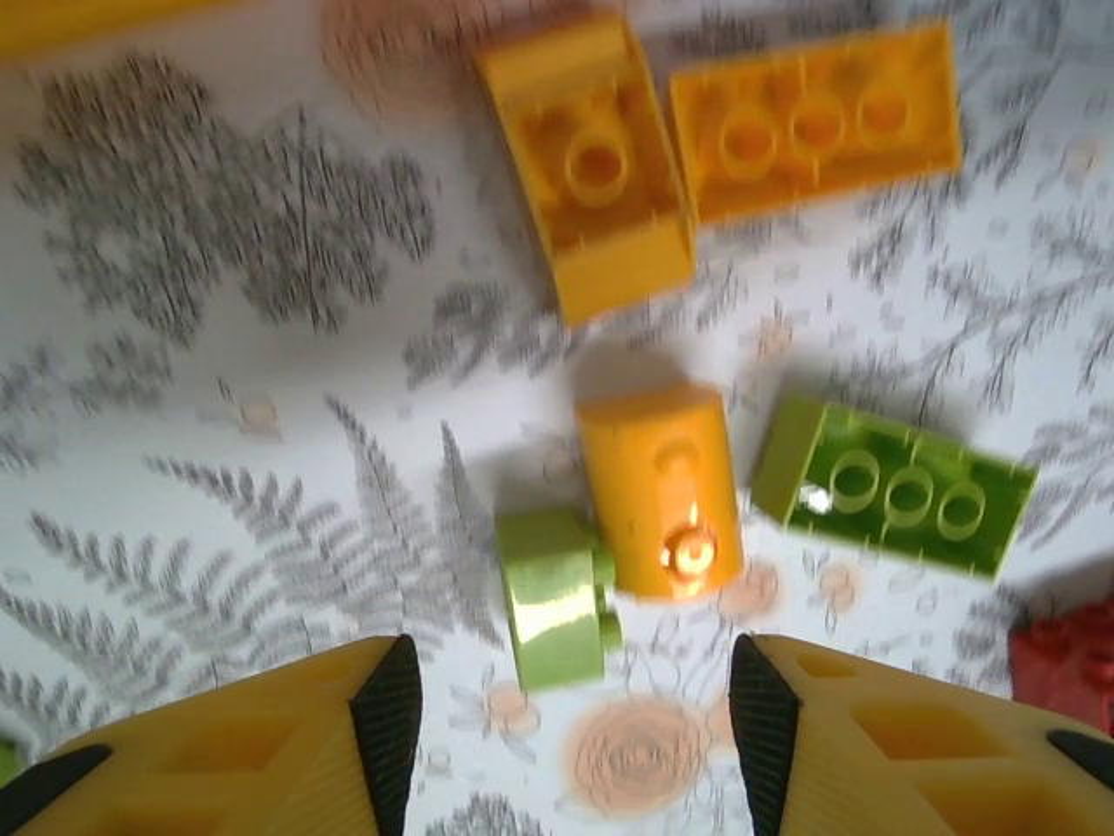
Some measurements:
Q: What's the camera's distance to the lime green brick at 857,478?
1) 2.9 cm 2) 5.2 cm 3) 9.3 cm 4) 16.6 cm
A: 4
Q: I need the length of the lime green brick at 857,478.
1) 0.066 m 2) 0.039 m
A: 1
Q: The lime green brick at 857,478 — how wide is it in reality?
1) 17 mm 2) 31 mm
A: 2
